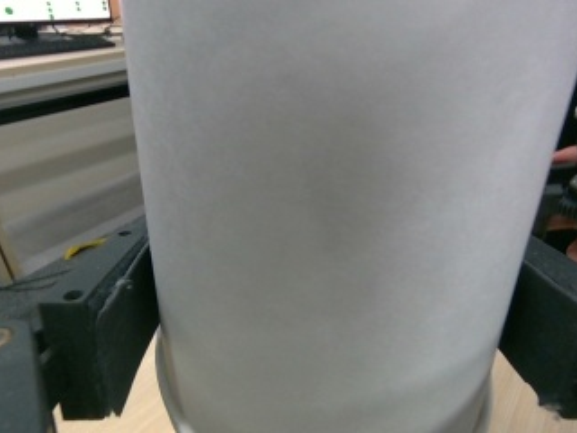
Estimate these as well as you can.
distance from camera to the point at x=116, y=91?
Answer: It's about 3.4 feet away.
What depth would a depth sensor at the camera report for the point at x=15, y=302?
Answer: That's 4.3 feet.
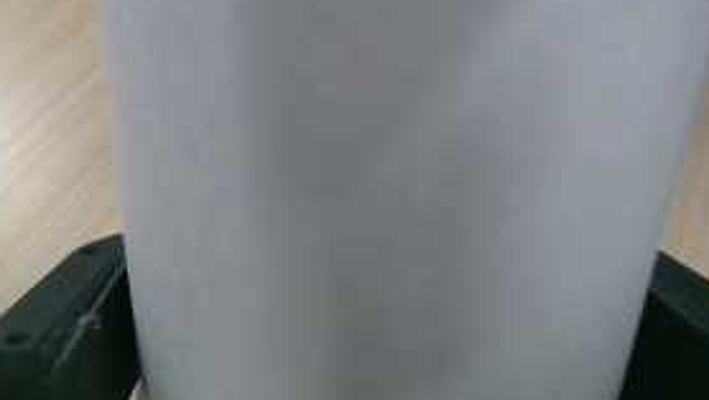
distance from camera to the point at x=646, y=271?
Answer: It's about 0.2 feet away.
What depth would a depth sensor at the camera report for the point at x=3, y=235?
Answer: That's 0.9 feet.
